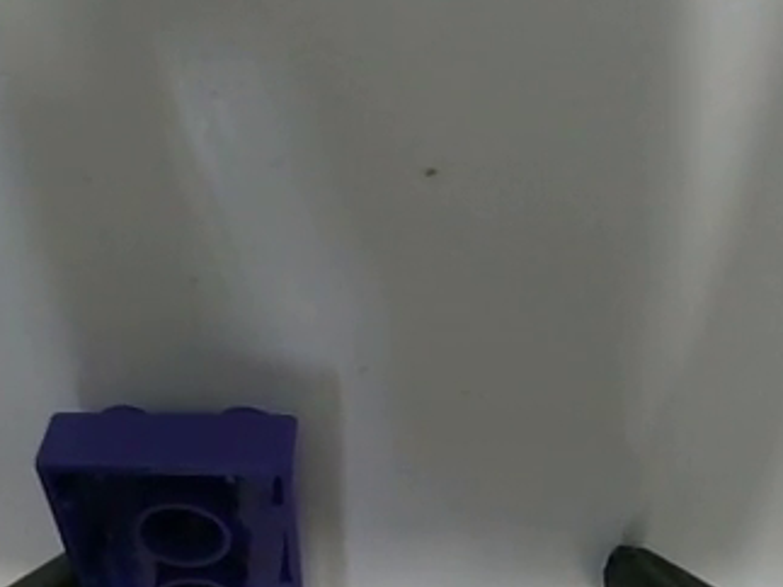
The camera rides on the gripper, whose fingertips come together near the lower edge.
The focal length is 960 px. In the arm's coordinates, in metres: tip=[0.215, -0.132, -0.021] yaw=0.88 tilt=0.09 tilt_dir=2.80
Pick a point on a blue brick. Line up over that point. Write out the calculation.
Blue brick: at (185, 566)
Going straight down, the gripper lands at: (353, 567)
Error right in the picture ≈ -0.023 m
Error up in the picture ≈ 0.016 m
Picture right, in the arm's axes = (cos(yaw), sin(yaw)) = (cos(0.88), sin(0.88)) = (0.637, 0.771)
Picture up, in the arm's axes = (-sin(yaw), cos(yaw)) = (-0.771, 0.637)
Move = error right * picture right + error up * picture up = -0.023 * (0.637, 0.771) + 0.016 * (-0.771, 0.637) = (-0.027, -0.008) m
New position = tip + move = (0.215, -0.132) + (-0.027, -0.008) = (0.188, -0.140) m
Distance to move = sqrt((-0.027)^2 + (-0.008)^2) = 0.028 m
Lined up to begin with (within 0.02 m)? 0.028 >= 0.02, so no
